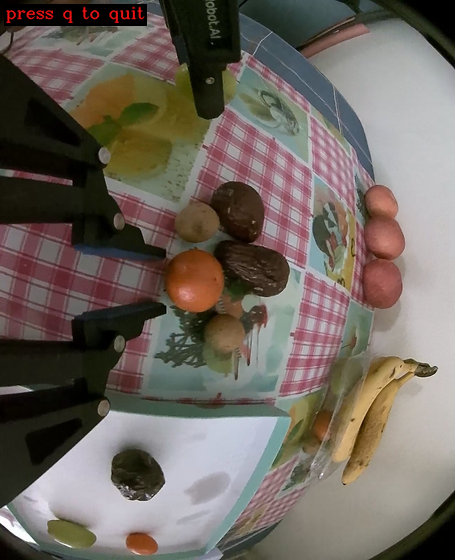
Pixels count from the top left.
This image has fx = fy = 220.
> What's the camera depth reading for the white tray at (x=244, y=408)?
About 0.137 m
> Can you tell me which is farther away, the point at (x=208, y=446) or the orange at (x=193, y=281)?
The point at (x=208, y=446)
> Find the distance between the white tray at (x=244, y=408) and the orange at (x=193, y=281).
About 0.103 m
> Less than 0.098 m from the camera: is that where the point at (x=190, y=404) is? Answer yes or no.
No
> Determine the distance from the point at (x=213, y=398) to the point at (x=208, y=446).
About 0.046 m
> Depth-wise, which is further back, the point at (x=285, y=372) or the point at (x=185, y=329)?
The point at (x=285, y=372)
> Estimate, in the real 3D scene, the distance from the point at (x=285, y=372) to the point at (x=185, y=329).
About 0.107 m
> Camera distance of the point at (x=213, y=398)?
About 0.145 m
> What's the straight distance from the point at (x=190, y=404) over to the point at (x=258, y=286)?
About 0.091 m
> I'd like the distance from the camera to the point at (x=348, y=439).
About 0.164 m
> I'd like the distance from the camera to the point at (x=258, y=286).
About 0.141 m
